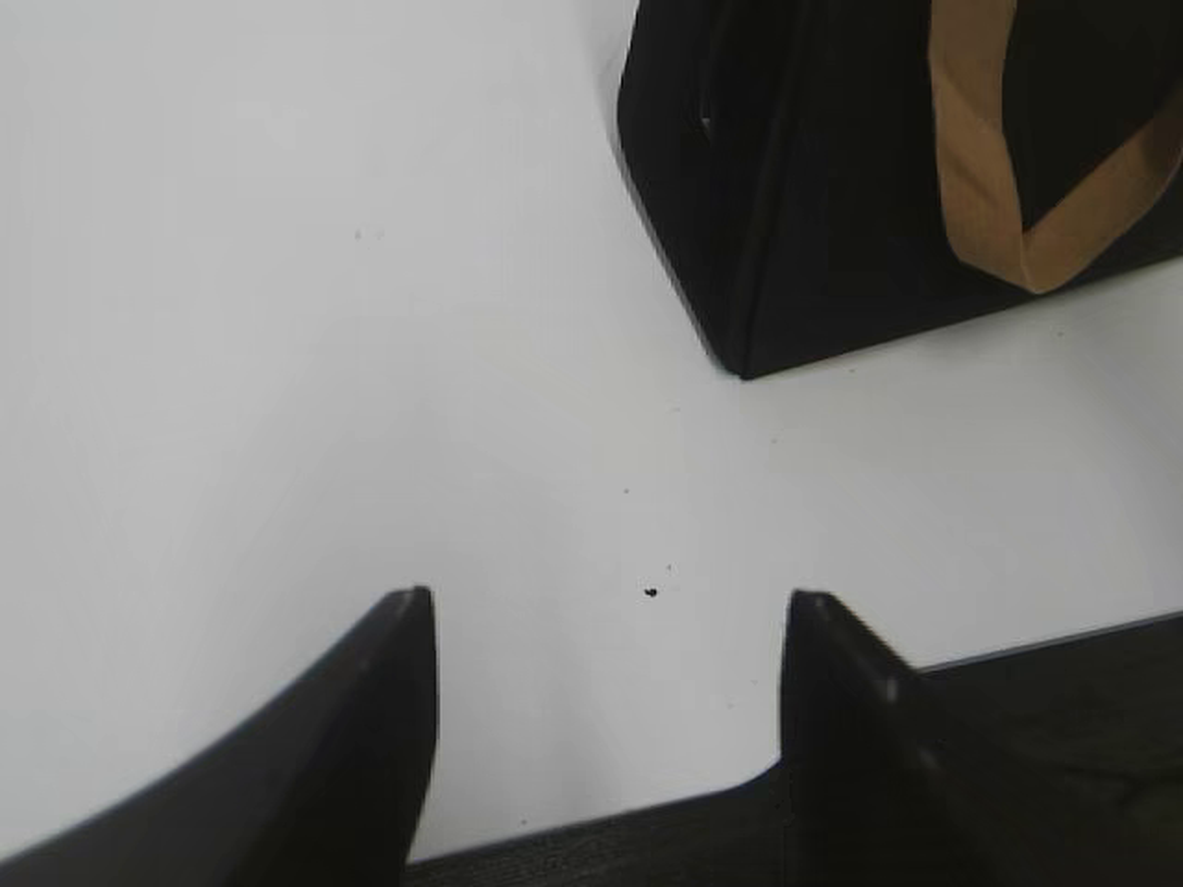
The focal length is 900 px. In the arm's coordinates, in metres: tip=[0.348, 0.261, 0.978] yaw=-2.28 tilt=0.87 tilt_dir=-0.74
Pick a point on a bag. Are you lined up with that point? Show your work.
Bag: pixel (843, 198)
Spot straight below the gripper: (579, 824)
Offset right in the image ≈ 0.080 m
Offset up in the image ≈ 0.181 m
Image right, in the arm's axes = (cos(yaw), sin(yaw)) = (cos(-2.28), sin(-2.28)) = (-0.651, -0.759)
Image up, in the arm's axes = (-sin(yaw), cos(yaw)) = (0.759, -0.651)
Move = offset right × image right + offset up × image up = 0.080 × (-0.651, -0.759) + 0.181 × (0.759, -0.651) = (0.085, -0.179) m
New position = tip + move = (0.348, 0.261) + (0.085, -0.179) = (0.433, 0.082) m
Length of the move = √(0.085² + (-0.179)²) = 0.198 m
Lined up (within 0.02 m)? 0.198 ≥ 0.02, so no
